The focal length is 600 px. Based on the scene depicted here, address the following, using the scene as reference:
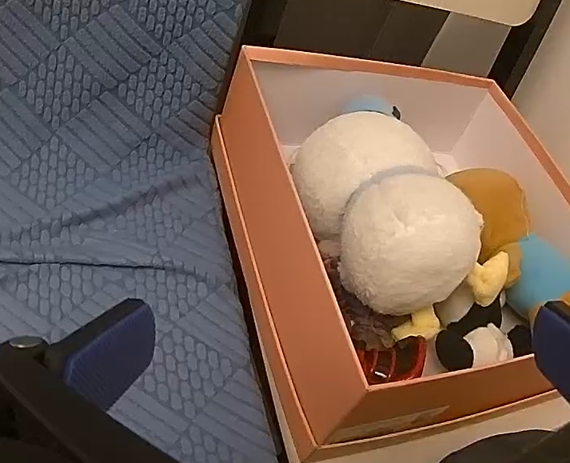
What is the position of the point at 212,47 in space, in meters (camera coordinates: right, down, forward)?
(-0.070, -0.169, 0.532)

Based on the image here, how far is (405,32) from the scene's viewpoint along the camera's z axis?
96.0cm

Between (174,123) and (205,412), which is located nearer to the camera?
(205,412)

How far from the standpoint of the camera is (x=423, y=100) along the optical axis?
645 millimetres

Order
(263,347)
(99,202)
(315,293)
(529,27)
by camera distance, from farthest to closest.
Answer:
(529,27) > (99,202) > (263,347) > (315,293)

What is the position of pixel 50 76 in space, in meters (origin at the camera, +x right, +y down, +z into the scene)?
(-0.220, -0.138, 0.509)

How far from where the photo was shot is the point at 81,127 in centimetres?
54.2

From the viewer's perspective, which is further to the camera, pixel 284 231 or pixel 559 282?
pixel 559 282

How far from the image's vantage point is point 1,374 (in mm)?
88

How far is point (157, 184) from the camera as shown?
55.3 centimetres

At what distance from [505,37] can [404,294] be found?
16.13 inches

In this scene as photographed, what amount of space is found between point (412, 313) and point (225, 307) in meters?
0.153

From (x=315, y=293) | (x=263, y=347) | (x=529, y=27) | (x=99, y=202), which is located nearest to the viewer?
(x=315, y=293)

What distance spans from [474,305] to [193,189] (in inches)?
11.11

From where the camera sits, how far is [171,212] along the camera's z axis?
0.546 metres

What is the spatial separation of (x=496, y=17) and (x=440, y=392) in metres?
0.431

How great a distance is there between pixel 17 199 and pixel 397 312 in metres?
0.351

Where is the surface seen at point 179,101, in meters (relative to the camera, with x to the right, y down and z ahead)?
(-0.103, -0.123, 0.560)

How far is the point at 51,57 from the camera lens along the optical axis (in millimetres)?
498

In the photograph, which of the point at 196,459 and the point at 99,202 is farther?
the point at 99,202

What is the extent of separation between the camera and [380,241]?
16.82 inches

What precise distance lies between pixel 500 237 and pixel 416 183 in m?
0.141

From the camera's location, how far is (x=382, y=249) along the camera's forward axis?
426 millimetres
